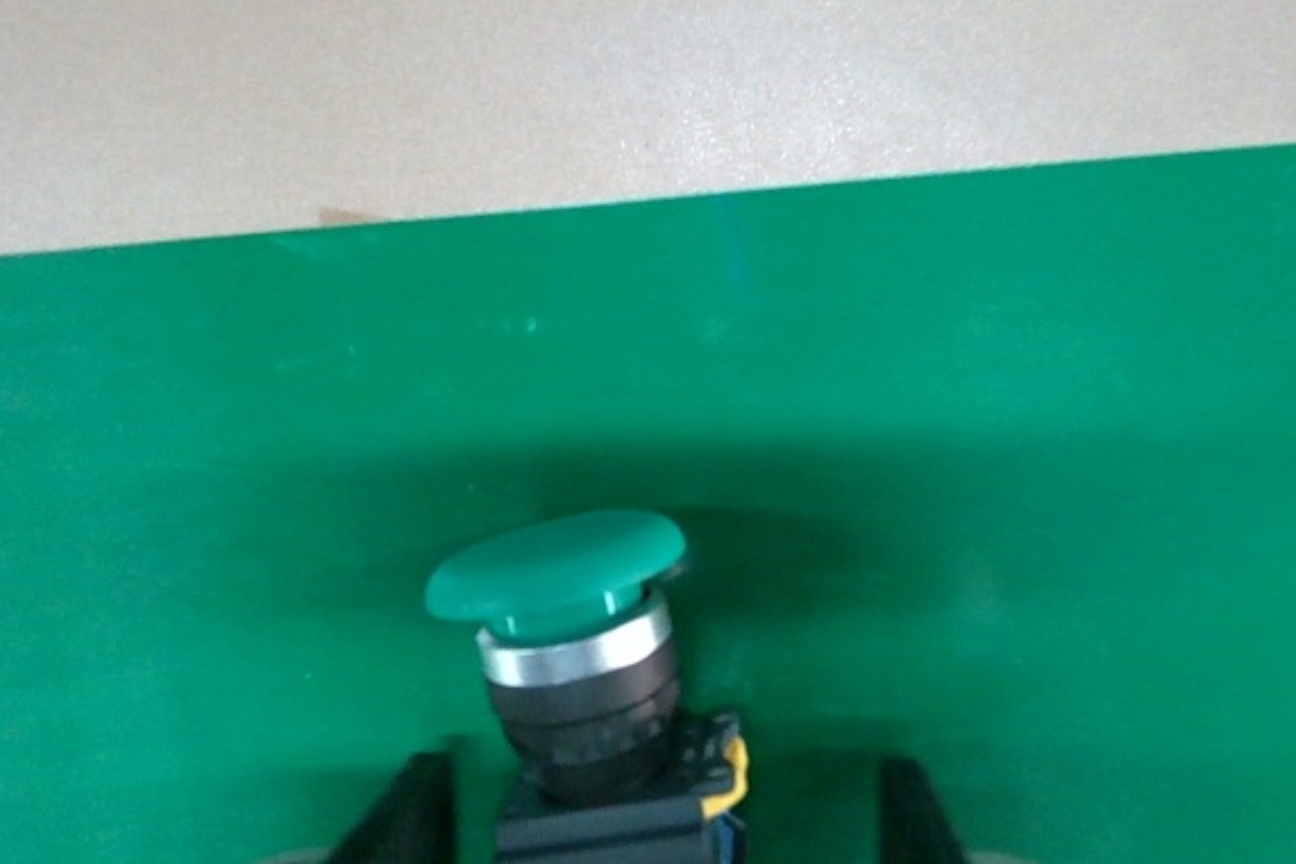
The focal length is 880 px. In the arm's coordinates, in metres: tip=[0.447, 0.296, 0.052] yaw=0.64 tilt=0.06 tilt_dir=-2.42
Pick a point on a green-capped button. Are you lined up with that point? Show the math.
Green-capped button: at (552, 581)
Where the gripper would land: (674, 792)
Error right in the picture: about -0.014 m
Error up in the picture: about 0.049 m
Picture right, in the arm's axes = (cos(yaw), sin(yaw)) = (cos(0.64), sin(0.64)) = (0.802, 0.597)
Picture up, in the arm's axes = (-sin(yaw), cos(yaw)) = (-0.597, 0.802)
Move = error right * picture right + error up * picture up = -0.014 * (0.802, 0.597) + 0.049 * (-0.597, 0.802) = (-0.040, 0.031) m
Target = tip + move = (0.447, 0.296) + (-0.040, 0.031) = (0.407, 0.327) m
Distance to move = sqrt((-0.040)^2 + 0.031^2) = 0.051 m
Lined up (within 0.02 m)? 0.051 >= 0.02, so no
